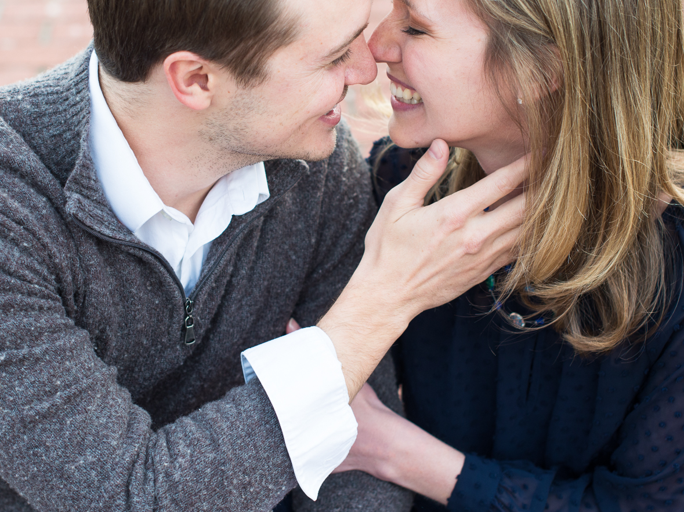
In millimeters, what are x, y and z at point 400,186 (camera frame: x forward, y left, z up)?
(1860, -107, 130)

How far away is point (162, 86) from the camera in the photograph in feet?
5.83

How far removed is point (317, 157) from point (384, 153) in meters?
0.37

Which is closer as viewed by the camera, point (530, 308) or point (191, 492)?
point (191, 492)

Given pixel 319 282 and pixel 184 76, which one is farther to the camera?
pixel 319 282

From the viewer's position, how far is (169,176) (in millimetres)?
1882

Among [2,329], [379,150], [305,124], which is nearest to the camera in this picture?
[2,329]

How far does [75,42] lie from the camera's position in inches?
174

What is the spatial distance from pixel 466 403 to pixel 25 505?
91 cm

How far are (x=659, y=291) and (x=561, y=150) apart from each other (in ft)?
0.99

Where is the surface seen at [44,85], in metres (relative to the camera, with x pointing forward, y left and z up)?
(1.79, 0.55, 0.32)

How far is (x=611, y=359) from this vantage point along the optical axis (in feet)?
6.17

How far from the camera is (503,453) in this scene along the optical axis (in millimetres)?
2089

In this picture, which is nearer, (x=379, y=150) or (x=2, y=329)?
(x=2, y=329)

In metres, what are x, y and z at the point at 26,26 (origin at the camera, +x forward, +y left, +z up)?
(4.52, 1.48, 1.08)

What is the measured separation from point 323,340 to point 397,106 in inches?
20.4

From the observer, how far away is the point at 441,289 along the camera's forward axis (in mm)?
1794

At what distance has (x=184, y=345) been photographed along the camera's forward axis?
191cm

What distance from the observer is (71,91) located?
1.79 meters

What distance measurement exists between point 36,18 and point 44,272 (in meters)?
3.31

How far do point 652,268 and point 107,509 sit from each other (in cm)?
103

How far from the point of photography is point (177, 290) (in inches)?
72.0

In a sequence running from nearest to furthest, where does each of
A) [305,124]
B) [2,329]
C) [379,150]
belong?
[2,329] < [305,124] < [379,150]
